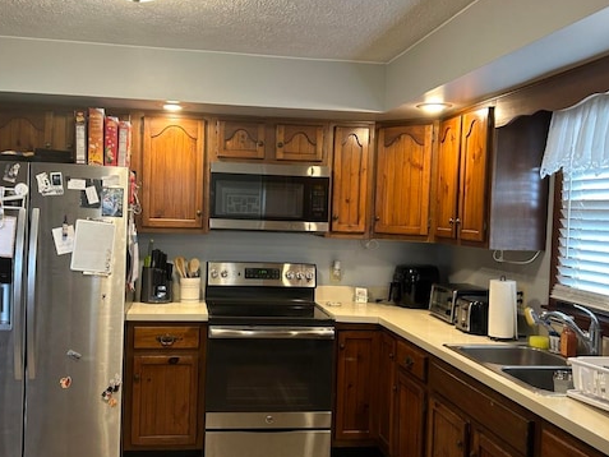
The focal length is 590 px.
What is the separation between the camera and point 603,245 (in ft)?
9.10

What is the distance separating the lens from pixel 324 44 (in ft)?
10.4

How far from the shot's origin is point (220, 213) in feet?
12.0

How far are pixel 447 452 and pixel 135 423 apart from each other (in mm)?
1740

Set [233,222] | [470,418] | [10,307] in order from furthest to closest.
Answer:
[233,222], [10,307], [470,418]

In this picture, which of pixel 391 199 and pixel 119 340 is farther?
pixel 391 199

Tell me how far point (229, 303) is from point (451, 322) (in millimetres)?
1381

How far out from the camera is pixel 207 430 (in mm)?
3350

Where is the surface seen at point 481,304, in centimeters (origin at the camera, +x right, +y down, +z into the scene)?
(91, 39, 312)

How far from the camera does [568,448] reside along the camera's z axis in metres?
1.87

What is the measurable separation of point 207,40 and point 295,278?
1.64 m

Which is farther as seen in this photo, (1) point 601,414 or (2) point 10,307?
(2) point 10,307

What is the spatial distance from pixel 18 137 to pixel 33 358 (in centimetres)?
135

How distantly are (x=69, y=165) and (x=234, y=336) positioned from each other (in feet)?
4.24

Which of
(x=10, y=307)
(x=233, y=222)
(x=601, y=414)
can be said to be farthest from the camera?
(x=233, y=222)

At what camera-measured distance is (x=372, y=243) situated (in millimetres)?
4195

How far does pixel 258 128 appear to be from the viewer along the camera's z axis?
3.71m

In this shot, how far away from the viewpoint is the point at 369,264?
166 inches

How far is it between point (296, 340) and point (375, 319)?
503 mm

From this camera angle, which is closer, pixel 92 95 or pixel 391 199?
pixel 92 95

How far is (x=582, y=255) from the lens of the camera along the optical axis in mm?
2900

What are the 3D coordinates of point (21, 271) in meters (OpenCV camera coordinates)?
(-1.45, 0.22, 2.95)

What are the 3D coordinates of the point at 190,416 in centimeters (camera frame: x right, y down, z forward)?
(-66, 109, 341)
